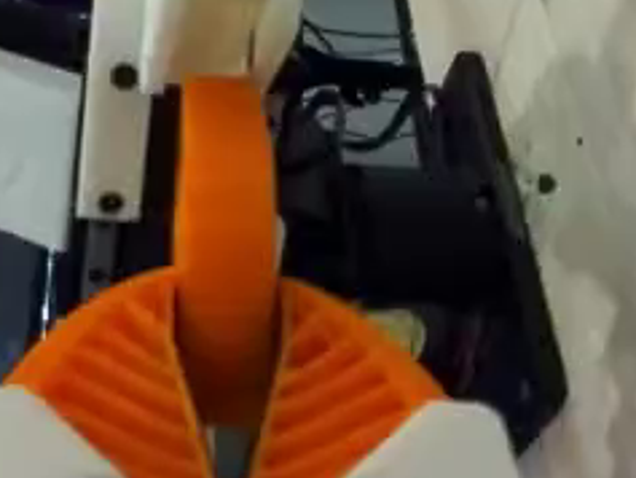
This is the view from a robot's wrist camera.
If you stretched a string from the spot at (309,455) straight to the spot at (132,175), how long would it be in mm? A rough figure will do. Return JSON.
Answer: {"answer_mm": 150}
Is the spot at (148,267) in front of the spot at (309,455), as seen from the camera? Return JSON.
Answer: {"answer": false}
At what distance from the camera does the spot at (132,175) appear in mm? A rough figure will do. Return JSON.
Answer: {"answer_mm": 285}
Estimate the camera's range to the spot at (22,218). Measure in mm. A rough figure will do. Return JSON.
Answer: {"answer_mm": 315}
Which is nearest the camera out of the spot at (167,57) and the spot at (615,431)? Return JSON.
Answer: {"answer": "spot at (167,57)"}
